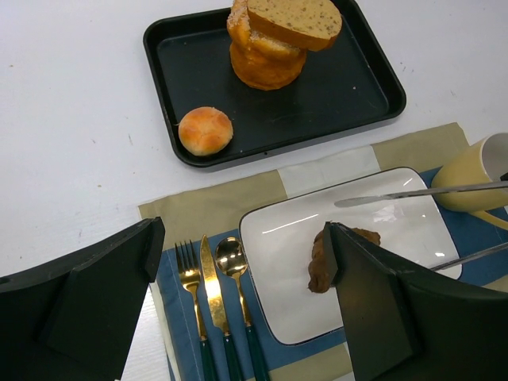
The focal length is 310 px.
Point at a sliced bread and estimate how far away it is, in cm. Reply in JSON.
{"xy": [293, 20], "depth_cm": 36.0}
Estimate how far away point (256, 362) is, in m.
0.339
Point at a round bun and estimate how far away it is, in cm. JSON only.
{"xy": [205, 132], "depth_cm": 38.4}
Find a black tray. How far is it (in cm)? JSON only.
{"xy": [159, 48], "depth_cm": 45.8}
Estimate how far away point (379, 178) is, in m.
0.402
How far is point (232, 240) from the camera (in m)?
0.367
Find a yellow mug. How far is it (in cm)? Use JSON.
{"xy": [464, 171], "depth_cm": 35.9}
